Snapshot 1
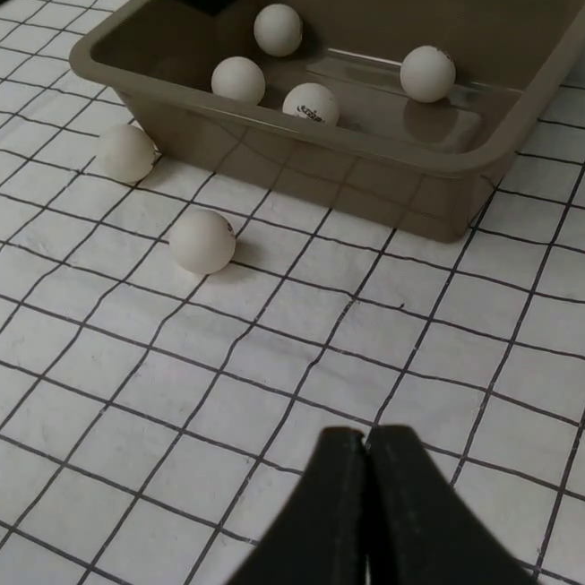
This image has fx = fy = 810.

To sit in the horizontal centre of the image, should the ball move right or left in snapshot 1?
left
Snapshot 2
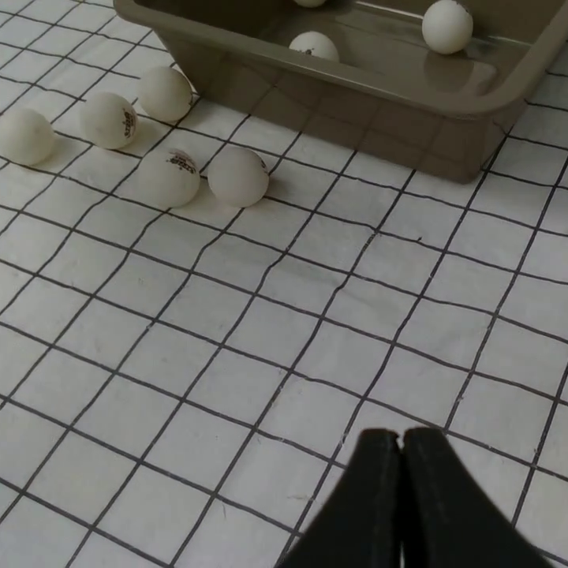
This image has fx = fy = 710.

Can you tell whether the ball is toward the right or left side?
left
